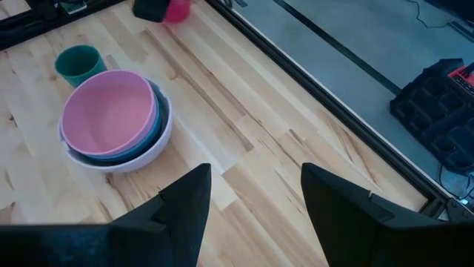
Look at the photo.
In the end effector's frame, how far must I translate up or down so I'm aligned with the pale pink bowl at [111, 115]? down: 0.068 metres
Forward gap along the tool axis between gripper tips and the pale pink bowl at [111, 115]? 0.325 metres
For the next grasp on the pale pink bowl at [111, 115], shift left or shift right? left
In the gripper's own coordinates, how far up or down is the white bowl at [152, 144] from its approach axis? down: 0.099 metres
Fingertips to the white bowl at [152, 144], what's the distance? 0.318 metres
